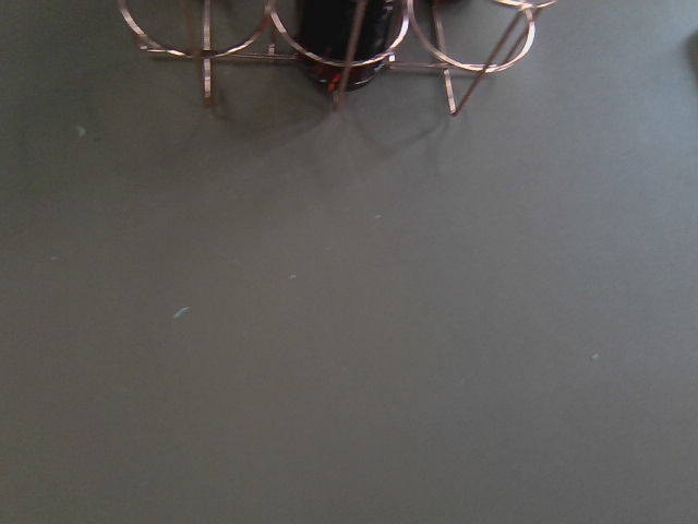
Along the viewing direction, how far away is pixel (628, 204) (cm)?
Approximately 40.0 centimeters.

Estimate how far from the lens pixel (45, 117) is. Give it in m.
I'd say 0.315 meters.

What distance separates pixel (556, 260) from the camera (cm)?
Approximately 37.3 centimeters.

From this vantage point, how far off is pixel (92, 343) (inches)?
11.4 inches from the camera.

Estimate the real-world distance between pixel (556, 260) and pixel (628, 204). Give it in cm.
Around 8.5 centimeters.

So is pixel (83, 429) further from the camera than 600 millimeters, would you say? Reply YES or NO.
NO

